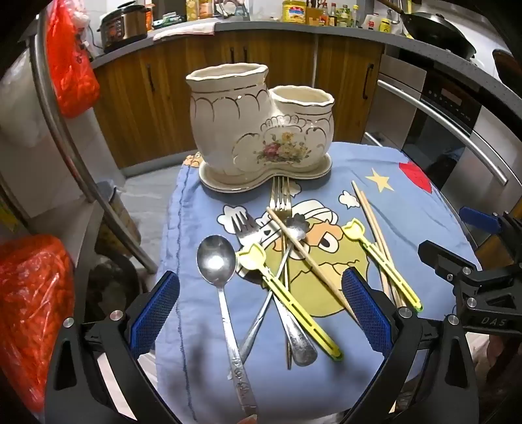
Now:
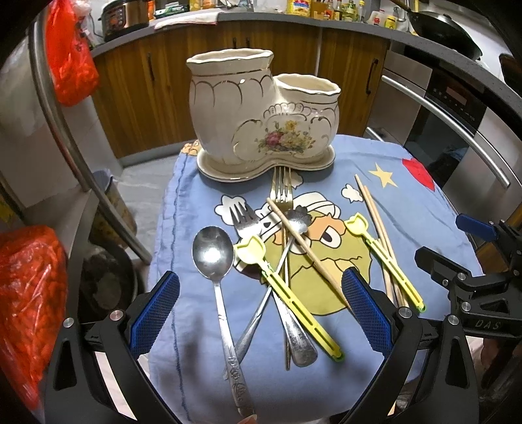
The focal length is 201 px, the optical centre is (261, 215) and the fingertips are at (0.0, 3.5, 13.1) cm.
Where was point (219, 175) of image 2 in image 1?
[220, 187]
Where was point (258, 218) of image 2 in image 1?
[258, 226]
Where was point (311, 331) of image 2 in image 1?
[310, 332]
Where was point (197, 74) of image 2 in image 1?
[197, 91]
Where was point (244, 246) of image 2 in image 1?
[246, 253]
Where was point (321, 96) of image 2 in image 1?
[315, 107]
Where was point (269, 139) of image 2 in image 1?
[267, 151]
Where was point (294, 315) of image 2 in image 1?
[294, 317]
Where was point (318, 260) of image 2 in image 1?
[316, 265]
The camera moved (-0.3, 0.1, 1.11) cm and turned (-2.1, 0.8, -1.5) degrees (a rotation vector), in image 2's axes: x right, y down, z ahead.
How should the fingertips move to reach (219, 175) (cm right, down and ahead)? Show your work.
Same point in image 1: (220, 187)
Lens distortion: small
With the camera's turn undone = (220, 187) rotated by (2.1, -0.8, 1.5) degrees = (218, 178)
Parallax in y = 178 - 175 = 3 px, too small to triangulate
Depth by eye ≈ 22.5 cm
Right of the camera ≈ -4.9 cm
Down from the camera ≈ -4.6 cm
Offset = (right, down, depth) - fingertips = (-4.9, -4.6, 22.5) - (0.0, 3.5, 13.1) = (-4.9, -8.1, 9.4) cm
Between the fingers? no
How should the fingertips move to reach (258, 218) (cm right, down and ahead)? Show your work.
Same point in image 1: (258, 226)
Lens distortion: small
With the camera's turn undone = (258, 226) rotated by (2.1, -0.8, 1.5) degrees = (255, 219)
Parallax in x = 255 - 258 = -3 px, too small to triangulate
Depth by eye ≈ 20.0 cm
Right of the camera = (x - centre x) * depth / focal length = (258 - 261) * 20.0 / 201 = -0.3 cm
Down from the camera = (y - centre y) * depth / focal length = (218 - 215) * 20.0 / 201 = 0.3 cm
Offset = (right, down, depth) - fingertips = (-0.3, 0.3, 20.0) - (0.0, 3.5, 13.1) = (-0.3, -3.2, 6.9) cm
Between the fingers? no
